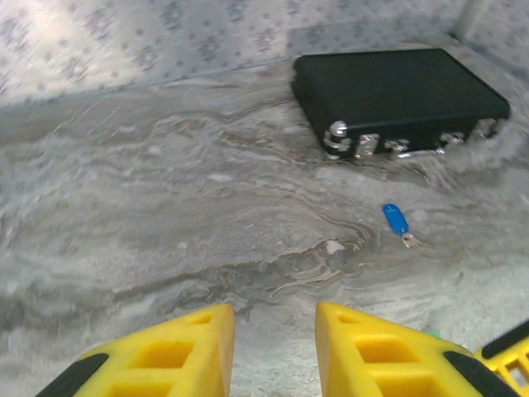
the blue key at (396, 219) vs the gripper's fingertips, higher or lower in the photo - Higher.
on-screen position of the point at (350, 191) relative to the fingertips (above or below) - Above.
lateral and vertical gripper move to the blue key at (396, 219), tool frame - 0.16 meters to the right, 0.13 meters down.
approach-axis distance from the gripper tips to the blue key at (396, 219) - 0.30 meters.
